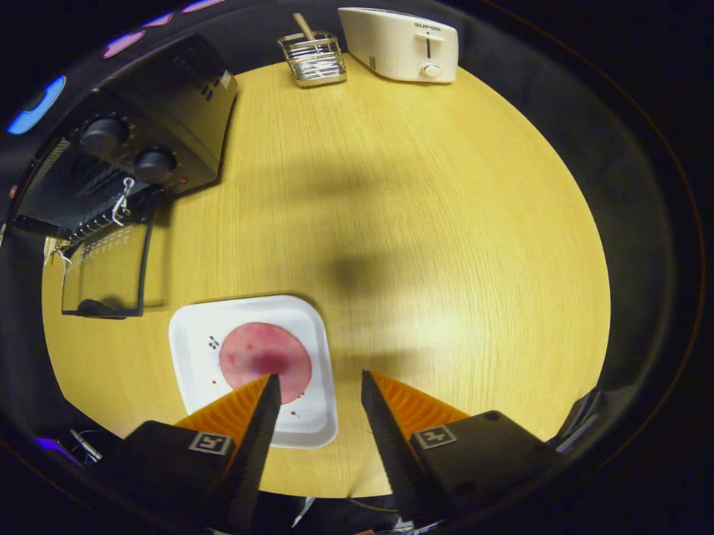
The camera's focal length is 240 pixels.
<question>Hey, which is nearer the camera, the black toaster oven near 148,141 or the white square plate near 193,349?
(A) the black toaster oven
(B) the white square plate</question>
<answer>A</answer>
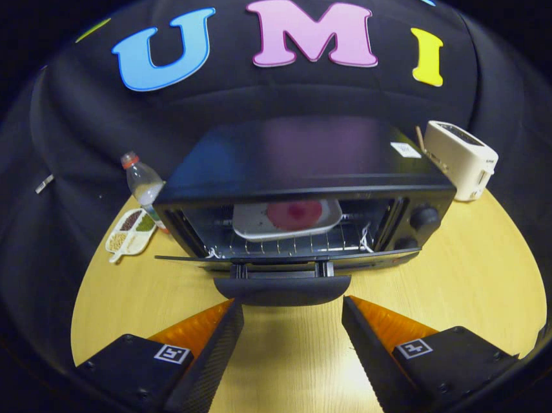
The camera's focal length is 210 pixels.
<question>Hey, which is nearer the camera, the black toaster oven near 299,171 or the plastic bottle near 143,182?
(A) the plastic bottle
(B) the black toaster oven</question>
<answer>B</answer>
